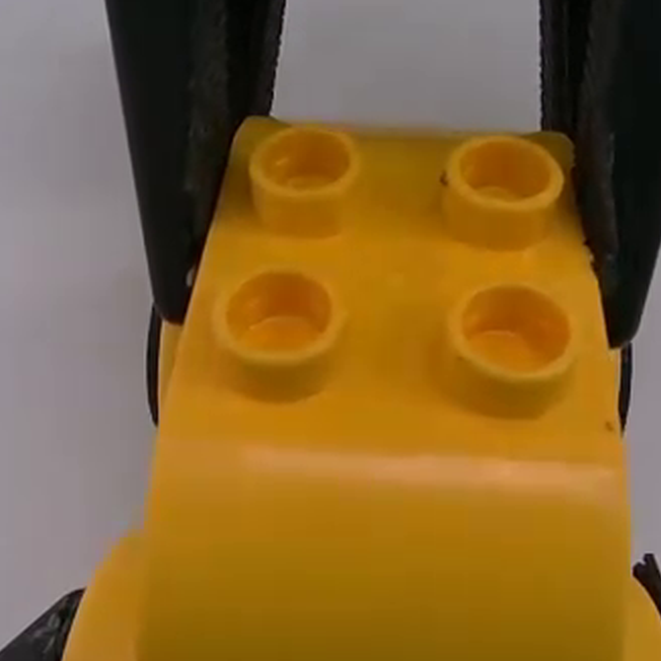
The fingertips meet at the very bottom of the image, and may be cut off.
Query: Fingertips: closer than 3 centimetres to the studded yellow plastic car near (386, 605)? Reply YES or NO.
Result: NO
